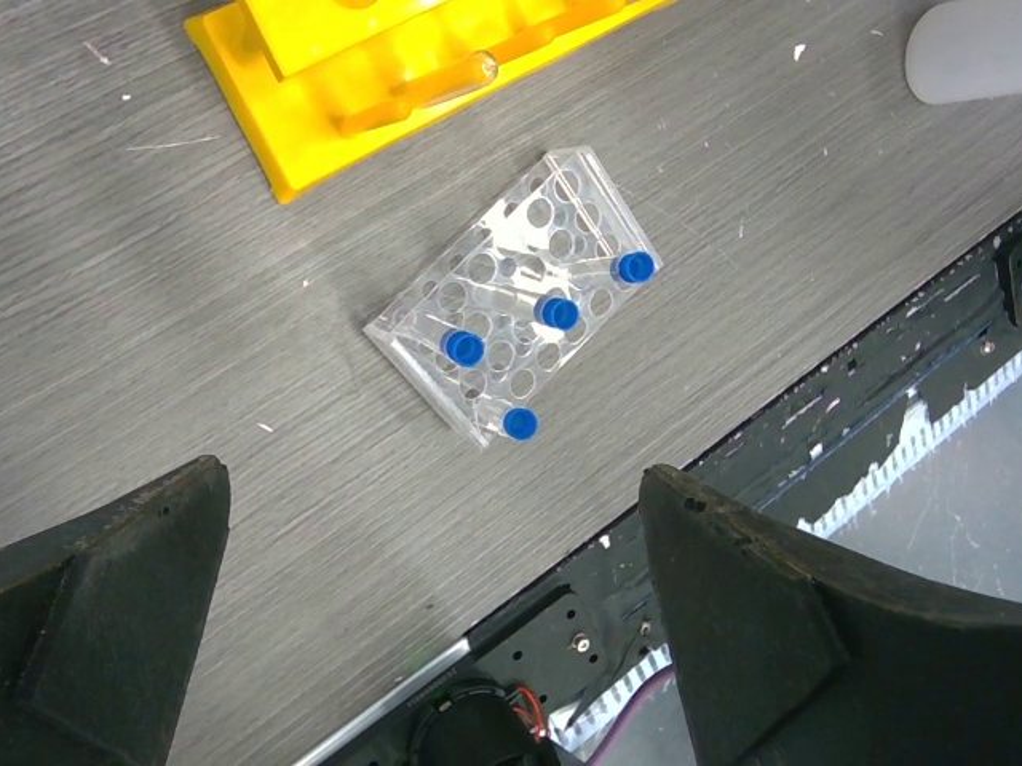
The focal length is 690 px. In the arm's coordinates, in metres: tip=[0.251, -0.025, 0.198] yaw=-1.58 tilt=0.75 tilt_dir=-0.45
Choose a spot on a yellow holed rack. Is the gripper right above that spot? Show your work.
Yellow holed rack: at (323, 96)
Going straight down, the gripper lands at: (287, 349)
Gap right in the image ≈ 0.016 m
Gap up in the image ≈ 0.108 m
Image right, in the arm's axes = (cos(yaw), sin(yaw)) = (cos(-1.58), sin(-1.58)) = (-0.009, -1.000)
Image up, in the arm's axes = (-sin(yaw), cos(yaw)) = (1.000, -0.009)
Move = gap right × image right + gap up × image up = 0.016 × (-0.009, -1.000) + 0.108 × (1.000, -0.009) = (0.108, -0.017) m
New position = tip + move = (0.251, -0.025) + (0.108, -0.017) = (0.359, -0.042) m
Distance to move = √(0.108² + (-0.017)²) = 0.109 m
Lined up (within 0.02 m)? 0.109 ≥ 0.02, so no
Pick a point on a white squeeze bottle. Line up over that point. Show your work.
White squeeze bottle: at (992, 47)
Going straight down, the gripper lands at: (287, 349)
Gap right in the image ≈ 0.393 m
Gap up in the image ≈ 0.159 m
Image right, in the arm's axes = (cos(yaw), sin(yaw)) = (cos(-1.58), sin(-1.58)) = (-0.009, -1.000)
Image up, in the arm's axes = (-sin(yaw), cos(yaw)) = (1.000, -0.009)
Move = gap right × image right + gap up × image up = 0.393 × (-0.009, -1.000) + 0.159 × (1.000, -0.009) = (0.155, -0.394) m
New position = tip + move = (0.251, -0.025) + (0.155, -0.394) = (0.406, -0.419) m
Distance to move = √(0.155² + (-0.394)²) = 0.423 m
Lined up already (within 0.02 m)? 0.423 ≥ 0.02, so no
